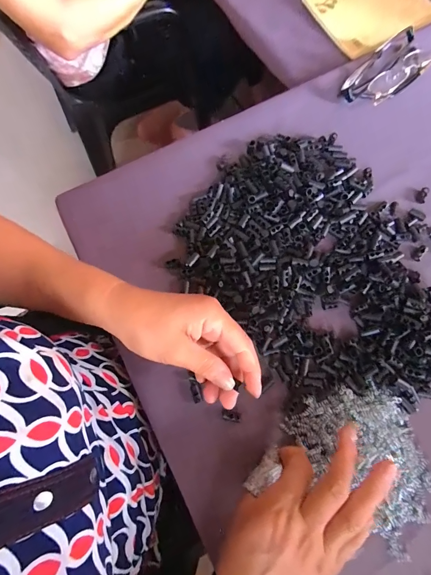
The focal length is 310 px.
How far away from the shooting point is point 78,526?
0.675 feet

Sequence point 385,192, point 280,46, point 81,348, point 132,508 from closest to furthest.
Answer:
point 132,508
point 81,348
point 385,192
point 280,46

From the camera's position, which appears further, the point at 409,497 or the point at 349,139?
the point at 349,139

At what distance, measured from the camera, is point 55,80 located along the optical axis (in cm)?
67.6

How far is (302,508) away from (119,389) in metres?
0.199

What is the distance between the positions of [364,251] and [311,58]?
0.330 metres

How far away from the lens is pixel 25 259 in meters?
0.281

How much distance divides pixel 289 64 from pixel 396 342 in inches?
17.35

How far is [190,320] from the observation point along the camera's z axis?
0.245 m

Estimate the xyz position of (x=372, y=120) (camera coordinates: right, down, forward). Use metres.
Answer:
(0.200, -0.211, 0.403)

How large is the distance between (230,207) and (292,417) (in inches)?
9.40

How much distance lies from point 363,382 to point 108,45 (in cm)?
72.3

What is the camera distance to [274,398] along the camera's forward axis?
0.317 meters

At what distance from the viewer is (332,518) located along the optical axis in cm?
23.0

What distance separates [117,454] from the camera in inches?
11.10

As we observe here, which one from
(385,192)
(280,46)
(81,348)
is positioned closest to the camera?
(81,348)

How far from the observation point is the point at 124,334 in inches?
9.78

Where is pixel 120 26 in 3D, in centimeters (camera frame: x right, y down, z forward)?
(-15.3, -41.7, 50.9)

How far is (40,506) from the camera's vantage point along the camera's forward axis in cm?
19.0

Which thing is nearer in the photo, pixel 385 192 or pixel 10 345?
pixel 10 345

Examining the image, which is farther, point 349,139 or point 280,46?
point 280,46

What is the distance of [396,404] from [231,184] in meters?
0.293

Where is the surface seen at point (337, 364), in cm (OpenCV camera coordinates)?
(12.5, 7.8, 32.0)
